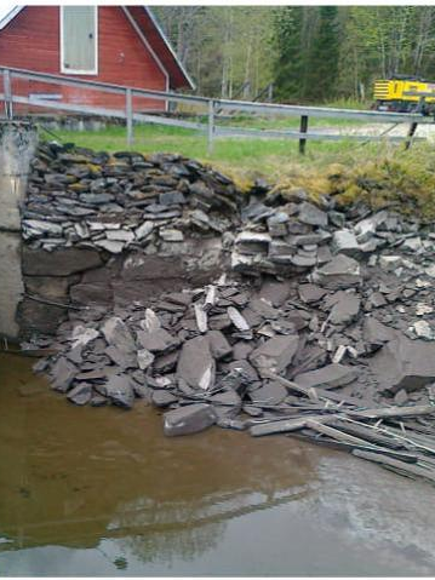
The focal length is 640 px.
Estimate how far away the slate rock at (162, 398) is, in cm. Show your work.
Opposite edges: (150, 399), (178, 399)
True span ≈ 41.4 cm
Span in pixels = 178 − 150 = 28 px
Distance from the camera = focal length × true span / span in pixels = 640 × 41.4 / 28 = 946.3 cm
